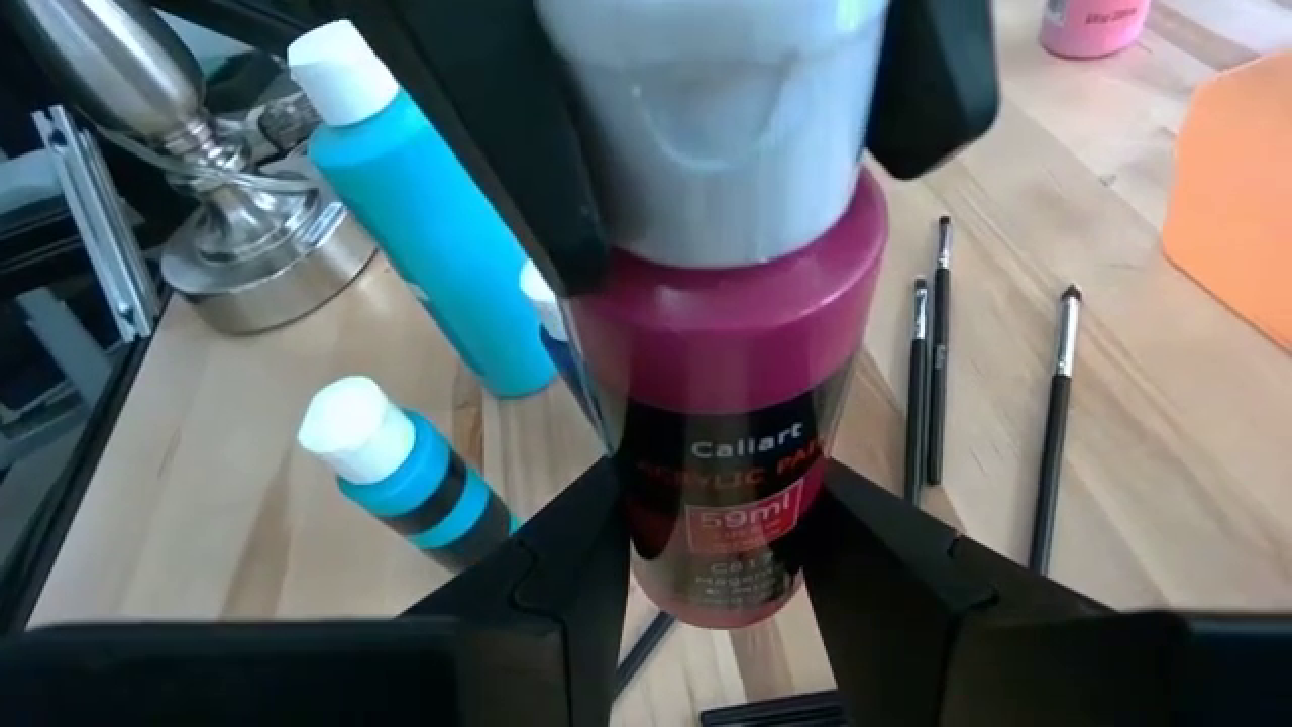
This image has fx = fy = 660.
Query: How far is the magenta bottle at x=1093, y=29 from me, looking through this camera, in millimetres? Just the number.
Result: 347
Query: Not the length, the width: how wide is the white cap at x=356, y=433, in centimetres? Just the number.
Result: 3.2
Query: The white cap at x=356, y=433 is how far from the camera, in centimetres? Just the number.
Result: 18.8
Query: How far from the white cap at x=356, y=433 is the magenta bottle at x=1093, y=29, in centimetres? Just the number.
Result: 40.9
